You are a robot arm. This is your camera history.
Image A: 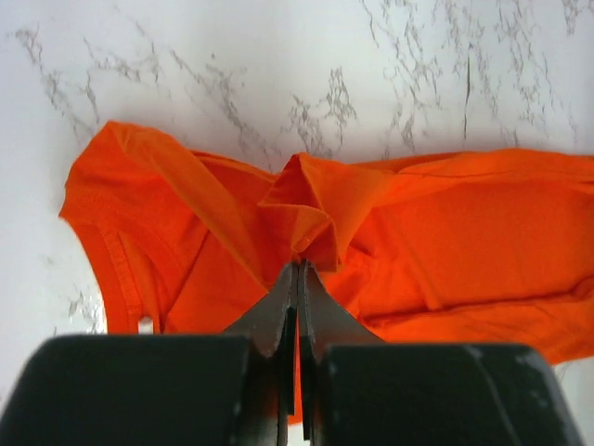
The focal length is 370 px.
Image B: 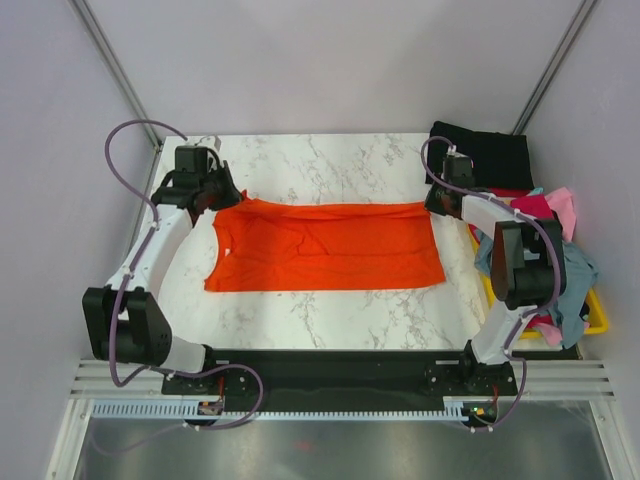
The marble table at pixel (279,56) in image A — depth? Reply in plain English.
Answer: The picture puts the marble table at pixel (279,56) in image A at a depth of 12.2 inches.
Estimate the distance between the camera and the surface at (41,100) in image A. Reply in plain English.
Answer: The z-distance from the camera to the surface at (41,100) in image A is 10.0 inches.
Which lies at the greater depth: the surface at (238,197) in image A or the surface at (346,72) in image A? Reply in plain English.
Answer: Looking at the surface at (238,197) in image A and the surface at (346,72) in image A, the one further back is the surface at (346,72) in image A.
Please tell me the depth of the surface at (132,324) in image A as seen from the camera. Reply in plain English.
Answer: The surface at (132,324) in image A has a depth from the camera of 11.1 inches.
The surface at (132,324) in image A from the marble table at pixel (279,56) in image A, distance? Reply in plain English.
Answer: The real-world distance between the surface at (132,324) in image A and the marble table at pixel (279,56) in image A is approximately 9.9 inches.
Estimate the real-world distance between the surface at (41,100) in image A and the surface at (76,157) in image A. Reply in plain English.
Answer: Between the surface at (41,100) in image A and the surface at (76,157) in image A, the distance is 1.7 inches.
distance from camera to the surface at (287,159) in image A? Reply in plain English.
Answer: The depth of the surface at (287,159) in image A is 12.7 inches.
